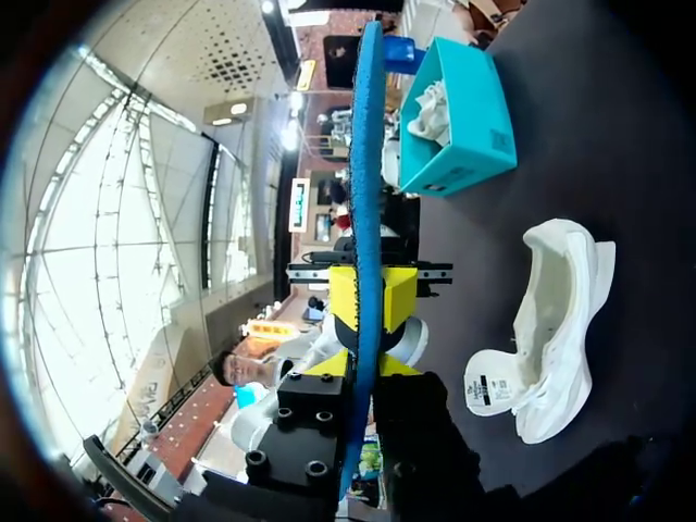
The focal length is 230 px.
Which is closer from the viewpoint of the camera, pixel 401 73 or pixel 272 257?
pixel 401 73

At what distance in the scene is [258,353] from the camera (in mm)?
4474

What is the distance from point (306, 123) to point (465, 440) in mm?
7428

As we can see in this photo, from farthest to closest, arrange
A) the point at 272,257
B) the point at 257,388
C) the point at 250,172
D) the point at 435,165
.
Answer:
the point at 272,257
the point at 250,172
the point at 257,388
the point at 435,165

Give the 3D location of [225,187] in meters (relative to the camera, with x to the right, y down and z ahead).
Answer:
(-4.116, -2.392, 5.662)

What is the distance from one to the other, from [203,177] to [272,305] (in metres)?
4.839

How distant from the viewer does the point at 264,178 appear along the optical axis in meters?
6.584

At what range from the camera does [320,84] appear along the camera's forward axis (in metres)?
4.907

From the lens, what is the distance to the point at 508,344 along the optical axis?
339 mm

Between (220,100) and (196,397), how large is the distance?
7.108 metres

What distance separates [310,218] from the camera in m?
7.185

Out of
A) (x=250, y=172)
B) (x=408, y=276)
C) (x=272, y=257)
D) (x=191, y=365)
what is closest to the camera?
(x=408, y=276)

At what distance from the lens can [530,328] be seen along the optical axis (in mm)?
200

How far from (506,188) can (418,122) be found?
0.362 metres

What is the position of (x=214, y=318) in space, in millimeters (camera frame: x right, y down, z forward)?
(-4149, 1413, 5325)

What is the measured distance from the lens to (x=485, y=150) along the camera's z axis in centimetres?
30.3

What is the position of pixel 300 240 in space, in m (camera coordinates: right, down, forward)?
(-2.078, -0.886, 7.387)

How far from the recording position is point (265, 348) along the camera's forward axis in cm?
469.6

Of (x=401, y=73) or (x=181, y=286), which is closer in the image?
(x=401, y=73)

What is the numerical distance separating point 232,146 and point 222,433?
22.909ft

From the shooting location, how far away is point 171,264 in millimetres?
4090

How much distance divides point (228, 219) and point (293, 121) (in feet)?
11.947
